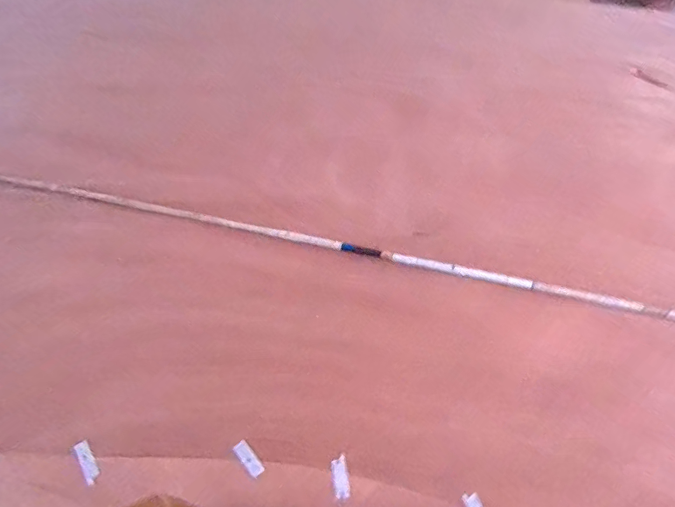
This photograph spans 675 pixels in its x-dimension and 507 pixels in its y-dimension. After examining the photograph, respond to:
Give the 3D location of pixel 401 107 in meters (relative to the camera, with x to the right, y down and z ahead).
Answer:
(0.138, -0.308, 0.884)

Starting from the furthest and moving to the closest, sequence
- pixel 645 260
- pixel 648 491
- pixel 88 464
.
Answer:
pixel 645 260
pixel 88 464
pixel 648 491

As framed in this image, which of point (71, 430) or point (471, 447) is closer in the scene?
point (471, 447)

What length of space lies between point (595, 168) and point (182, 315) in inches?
26.85

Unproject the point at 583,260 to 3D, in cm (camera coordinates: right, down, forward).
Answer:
(35.6, 1.1, 57.8)

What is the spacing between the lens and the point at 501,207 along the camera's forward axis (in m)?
0.638

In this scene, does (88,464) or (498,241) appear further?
(498,241)

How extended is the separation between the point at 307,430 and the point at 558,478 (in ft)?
0.909

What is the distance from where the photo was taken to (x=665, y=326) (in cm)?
49.9

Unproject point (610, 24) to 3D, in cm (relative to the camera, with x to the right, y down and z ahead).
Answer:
(68.6, -57.6, 99.7)

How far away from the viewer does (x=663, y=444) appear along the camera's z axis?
43.1 centimetres

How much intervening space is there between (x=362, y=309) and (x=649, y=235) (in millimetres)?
446

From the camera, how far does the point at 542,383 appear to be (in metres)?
0.479

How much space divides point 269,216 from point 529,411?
53.9 centimetres

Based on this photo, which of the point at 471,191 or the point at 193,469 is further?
the point at 471,191

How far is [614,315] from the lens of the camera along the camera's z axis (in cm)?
51.5

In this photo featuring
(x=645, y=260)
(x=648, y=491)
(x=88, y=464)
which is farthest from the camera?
(x=645, y=260)

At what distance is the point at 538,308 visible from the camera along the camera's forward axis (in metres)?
0.530

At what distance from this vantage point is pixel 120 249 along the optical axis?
66.7 centimetres

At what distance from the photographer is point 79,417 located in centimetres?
53.1

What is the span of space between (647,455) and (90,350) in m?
0.680

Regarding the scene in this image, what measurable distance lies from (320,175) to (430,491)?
0.554m

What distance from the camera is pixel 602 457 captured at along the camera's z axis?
434 millimetres
